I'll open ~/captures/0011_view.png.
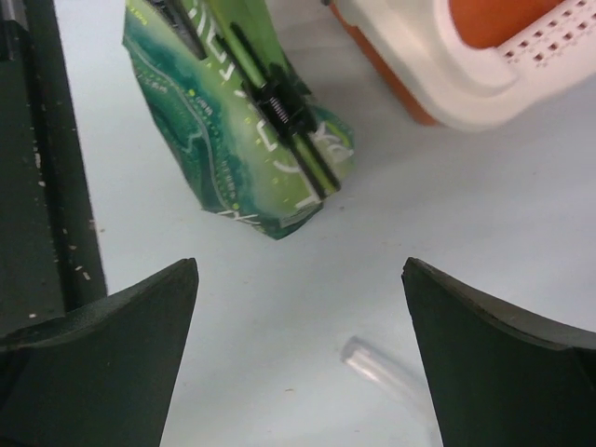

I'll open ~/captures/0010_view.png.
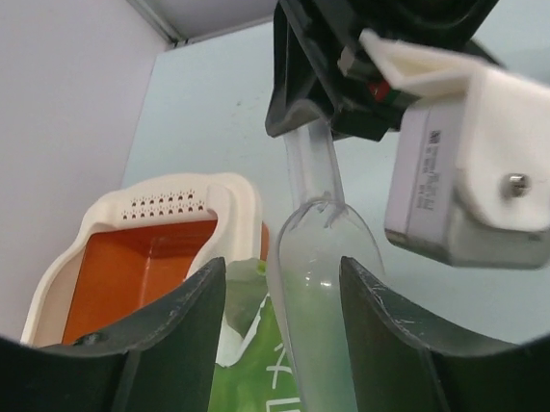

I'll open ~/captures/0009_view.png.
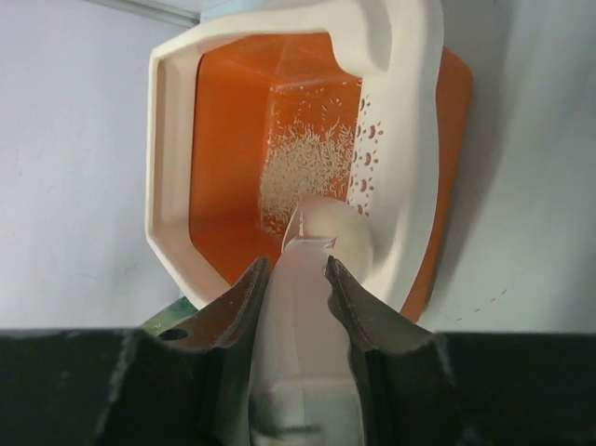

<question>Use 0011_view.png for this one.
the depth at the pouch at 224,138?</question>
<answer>Maybe 23.3 centimetres.</answer>
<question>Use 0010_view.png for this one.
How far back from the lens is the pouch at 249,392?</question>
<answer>That's 24.3 centimetres.</answer>
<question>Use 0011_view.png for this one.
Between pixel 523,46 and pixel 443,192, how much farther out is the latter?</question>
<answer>8.8 centimetres.</answer>
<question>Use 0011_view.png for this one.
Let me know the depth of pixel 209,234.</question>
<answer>37.1 centimetres.</answer>
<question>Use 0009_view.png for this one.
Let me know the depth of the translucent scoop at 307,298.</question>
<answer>About 11.6 centimetres.</answer>
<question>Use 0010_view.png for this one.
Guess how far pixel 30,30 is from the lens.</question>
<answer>Roughly 58.0 centimetres.</answer>
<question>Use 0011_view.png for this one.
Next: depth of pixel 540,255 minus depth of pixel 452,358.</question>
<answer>28.3 centimetres more distance.</answer>
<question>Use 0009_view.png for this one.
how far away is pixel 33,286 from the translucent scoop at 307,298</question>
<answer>They're about 94.1 centimetres apart.</answer>
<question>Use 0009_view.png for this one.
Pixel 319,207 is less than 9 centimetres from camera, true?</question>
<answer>no</answer>
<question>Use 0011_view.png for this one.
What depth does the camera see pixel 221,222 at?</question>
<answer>I'd estimate 37.2 centimetres.</answer>
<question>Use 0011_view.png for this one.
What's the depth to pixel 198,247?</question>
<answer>Roughly 36.9 centimetres.</answer>
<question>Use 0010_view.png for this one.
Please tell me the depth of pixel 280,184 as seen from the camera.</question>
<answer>Roughly 55.5 centimetres.</answer>
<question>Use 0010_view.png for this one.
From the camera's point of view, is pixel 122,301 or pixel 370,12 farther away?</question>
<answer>I think pixel 122,301.</answer>
